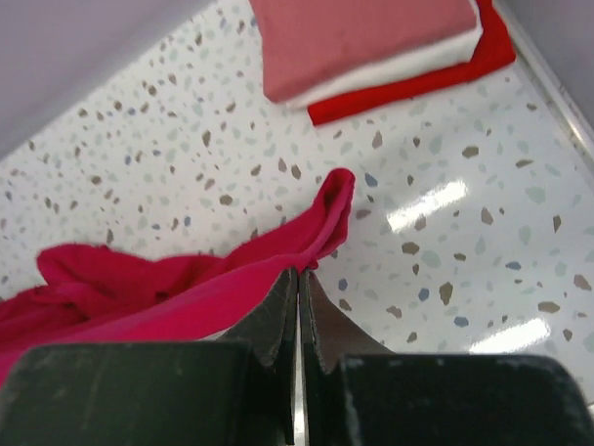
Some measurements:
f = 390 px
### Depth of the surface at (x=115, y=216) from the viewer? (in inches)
The depth is 24.6 inches.

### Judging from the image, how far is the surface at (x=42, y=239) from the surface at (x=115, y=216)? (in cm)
It's about 16.5 centimetres.

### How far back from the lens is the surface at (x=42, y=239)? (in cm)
Around 67.4 centimetres.

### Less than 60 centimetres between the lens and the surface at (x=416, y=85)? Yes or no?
yes

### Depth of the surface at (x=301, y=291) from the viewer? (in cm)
The surface at (x=301, y=291) sits about 11.8 centimetres away.

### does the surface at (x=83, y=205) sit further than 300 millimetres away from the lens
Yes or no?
yes

